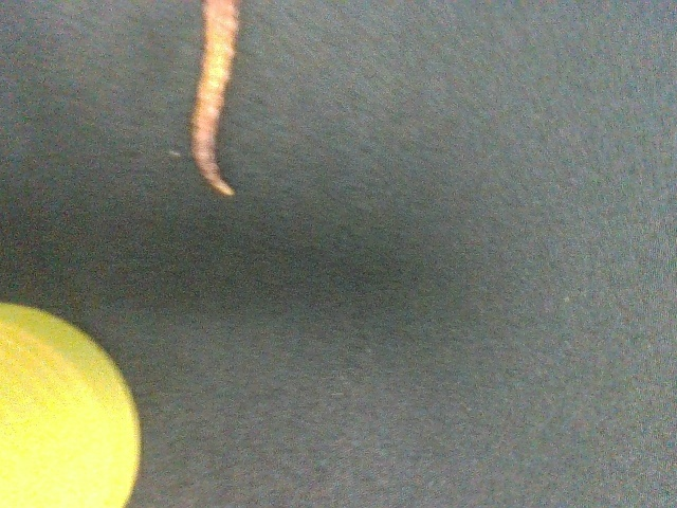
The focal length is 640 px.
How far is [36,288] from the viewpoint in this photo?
179 mm

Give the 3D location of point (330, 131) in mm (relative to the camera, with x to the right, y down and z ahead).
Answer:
(-2, -34, 177)

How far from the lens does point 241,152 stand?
0.178 metres

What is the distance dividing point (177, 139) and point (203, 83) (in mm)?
17

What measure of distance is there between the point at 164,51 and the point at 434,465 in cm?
13.6

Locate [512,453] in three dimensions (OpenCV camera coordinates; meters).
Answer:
(0.048, 0.054, 0.178)

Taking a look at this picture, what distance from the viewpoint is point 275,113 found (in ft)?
0.583

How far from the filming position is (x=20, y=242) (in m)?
0.179

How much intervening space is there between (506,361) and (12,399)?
0.122m

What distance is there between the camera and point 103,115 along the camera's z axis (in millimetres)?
178

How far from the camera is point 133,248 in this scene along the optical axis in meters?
0.179

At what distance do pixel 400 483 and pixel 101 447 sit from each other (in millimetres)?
79

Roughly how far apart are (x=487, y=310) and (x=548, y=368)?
23mm

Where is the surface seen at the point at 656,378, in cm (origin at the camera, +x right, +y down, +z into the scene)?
(8.6, 3.4, 17.7)

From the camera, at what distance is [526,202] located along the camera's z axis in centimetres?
17.7

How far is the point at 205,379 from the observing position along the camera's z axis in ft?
0.587

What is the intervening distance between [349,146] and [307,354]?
0.192ft

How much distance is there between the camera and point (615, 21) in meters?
0.176
